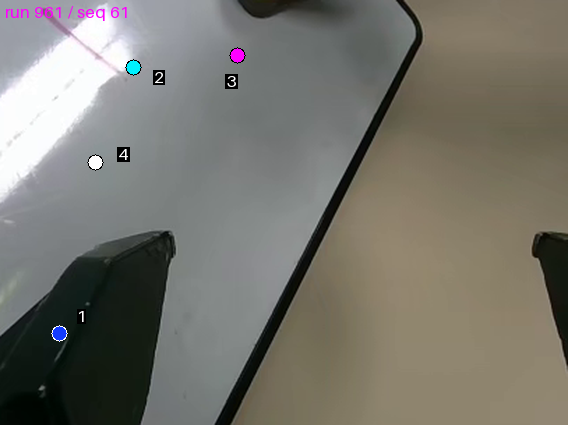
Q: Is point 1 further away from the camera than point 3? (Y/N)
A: N.
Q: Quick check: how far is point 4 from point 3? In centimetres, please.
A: 7.0 cm or so.
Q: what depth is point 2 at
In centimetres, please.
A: Roughly 18.0 cm from the viewpoint.
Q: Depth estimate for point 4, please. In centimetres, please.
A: The camera is 16.6 cm from point 4.
